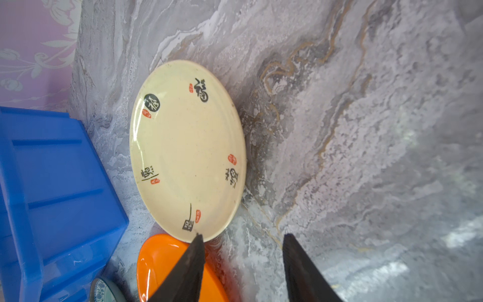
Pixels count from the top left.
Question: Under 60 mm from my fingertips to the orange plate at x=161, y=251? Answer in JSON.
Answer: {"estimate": false}

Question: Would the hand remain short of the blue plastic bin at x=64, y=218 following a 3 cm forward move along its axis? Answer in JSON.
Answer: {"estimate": true}

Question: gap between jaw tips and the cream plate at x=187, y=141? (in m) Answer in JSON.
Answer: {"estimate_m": 0.106}

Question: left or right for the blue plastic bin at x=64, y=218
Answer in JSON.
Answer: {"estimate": "left"}

